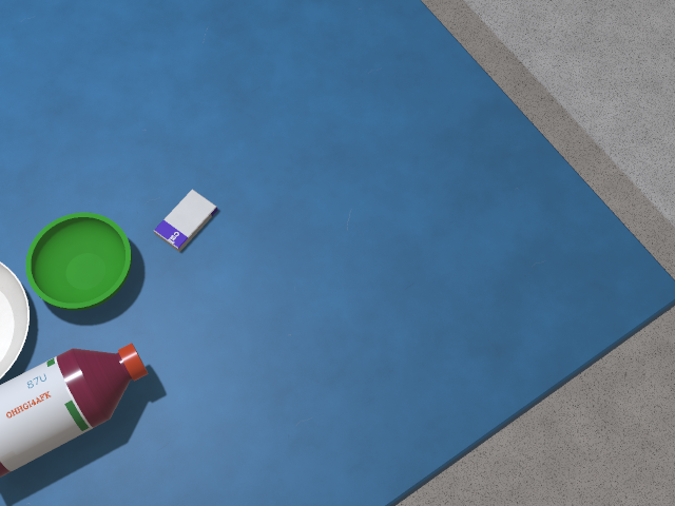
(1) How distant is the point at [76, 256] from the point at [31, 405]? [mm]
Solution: 172 mm
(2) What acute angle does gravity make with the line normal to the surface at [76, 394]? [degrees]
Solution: 25°
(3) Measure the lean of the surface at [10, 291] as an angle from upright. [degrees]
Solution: 52°
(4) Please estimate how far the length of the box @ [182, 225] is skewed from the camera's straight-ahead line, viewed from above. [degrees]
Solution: 38°
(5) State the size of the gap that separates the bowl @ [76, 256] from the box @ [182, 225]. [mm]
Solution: 28 mm
